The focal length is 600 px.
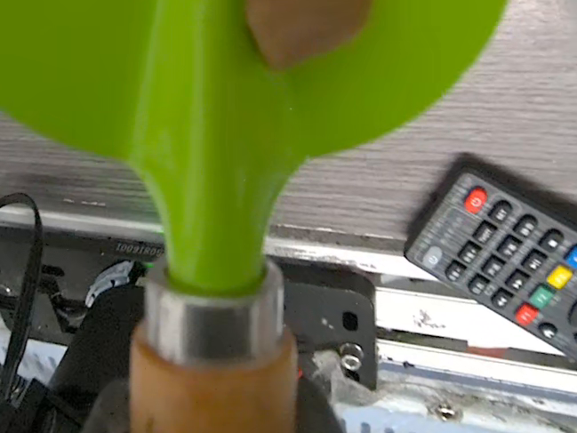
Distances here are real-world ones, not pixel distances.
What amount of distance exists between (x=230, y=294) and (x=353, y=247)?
0.584ft

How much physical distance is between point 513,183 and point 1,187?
21.8cm

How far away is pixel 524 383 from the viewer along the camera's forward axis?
0.905 ft

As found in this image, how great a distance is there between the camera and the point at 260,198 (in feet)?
0.242

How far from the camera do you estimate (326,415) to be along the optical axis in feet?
0.268

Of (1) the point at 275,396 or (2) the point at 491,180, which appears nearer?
(1) the point at 275,396

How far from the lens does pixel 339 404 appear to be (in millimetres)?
286

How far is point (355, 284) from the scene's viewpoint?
0.836 ft

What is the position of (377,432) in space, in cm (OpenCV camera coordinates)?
(3.8, 9.0, 31.3)

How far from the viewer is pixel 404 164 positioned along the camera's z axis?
221 millimetres

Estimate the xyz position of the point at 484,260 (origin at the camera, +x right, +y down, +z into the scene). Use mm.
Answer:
(66, 12, 227)

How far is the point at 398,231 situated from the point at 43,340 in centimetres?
19.5

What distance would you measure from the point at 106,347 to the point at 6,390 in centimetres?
5.6

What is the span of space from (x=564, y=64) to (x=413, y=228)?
77mm

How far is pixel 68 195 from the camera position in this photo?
266mm

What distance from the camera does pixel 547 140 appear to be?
205 mm

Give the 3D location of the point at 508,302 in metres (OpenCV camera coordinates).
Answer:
(0.075, 0.025, 0.233)

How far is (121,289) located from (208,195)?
0.714 feet

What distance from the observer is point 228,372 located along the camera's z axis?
0.075 m
